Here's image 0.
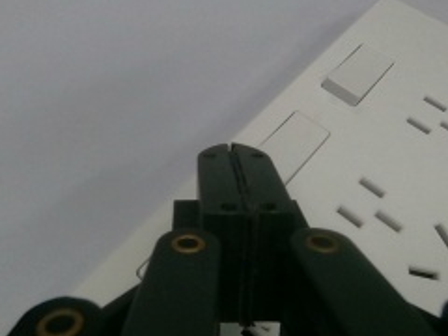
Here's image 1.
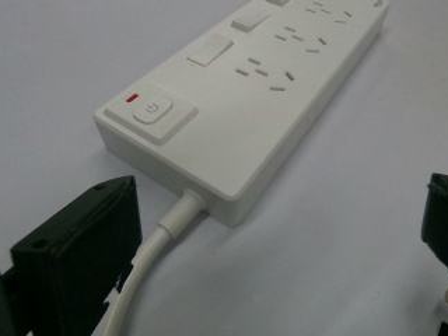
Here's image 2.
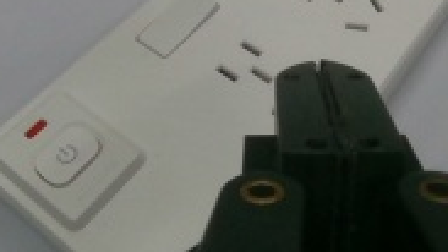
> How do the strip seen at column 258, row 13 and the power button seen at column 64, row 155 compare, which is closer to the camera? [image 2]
the power button
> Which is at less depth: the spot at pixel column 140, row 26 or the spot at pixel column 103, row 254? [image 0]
the spot at pixel column 103, row 254
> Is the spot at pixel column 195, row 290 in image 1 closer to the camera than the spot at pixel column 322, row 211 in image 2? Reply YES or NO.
NO
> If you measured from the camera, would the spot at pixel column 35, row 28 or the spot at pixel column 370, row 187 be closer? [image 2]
the spot at pixel column 370, row 187
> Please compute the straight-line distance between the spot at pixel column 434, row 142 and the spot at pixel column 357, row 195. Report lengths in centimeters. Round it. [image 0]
3 centimeters
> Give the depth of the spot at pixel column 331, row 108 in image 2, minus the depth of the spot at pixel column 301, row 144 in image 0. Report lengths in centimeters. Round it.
-4 centimeters
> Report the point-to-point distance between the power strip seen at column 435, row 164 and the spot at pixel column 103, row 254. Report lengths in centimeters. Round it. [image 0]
11 centimeters
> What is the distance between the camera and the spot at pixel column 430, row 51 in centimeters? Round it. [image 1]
23 centimeters
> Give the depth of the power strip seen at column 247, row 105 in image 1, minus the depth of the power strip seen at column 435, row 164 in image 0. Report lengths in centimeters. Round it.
2 centimeters
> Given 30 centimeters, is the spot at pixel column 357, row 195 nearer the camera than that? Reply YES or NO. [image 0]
YES
